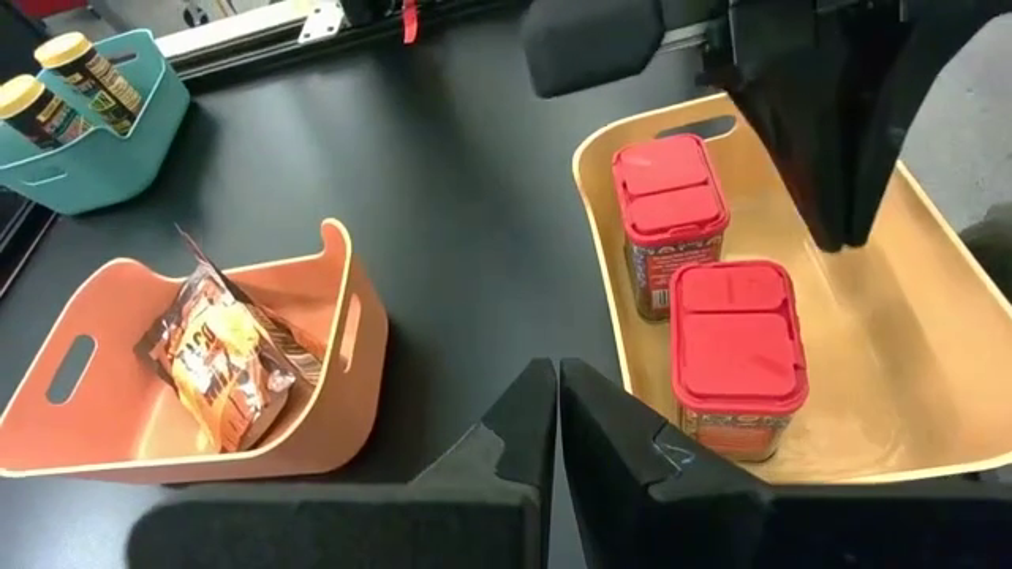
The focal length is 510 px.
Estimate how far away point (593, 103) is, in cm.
42.7
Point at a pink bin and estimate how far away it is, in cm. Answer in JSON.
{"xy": [117, 435], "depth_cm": 33.3}
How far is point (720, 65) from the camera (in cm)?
17.5
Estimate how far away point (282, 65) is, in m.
0.601
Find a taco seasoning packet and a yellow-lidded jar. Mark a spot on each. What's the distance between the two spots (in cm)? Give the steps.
Taco seasoning packet: pixel (230, 354), depth ≈ 32.7 cm
Yellow-lidded jar: pixel (68, 56), depth ≈ 50.8 cm
Offset in the image plane ≈ 38.0 cm
Depth offset = 50.8 - 32.7 = 18.1 cm
Total distance = √(offset in the image plane² + depth offset²) = √(38.0² + 18.1²) = 42.1 cm
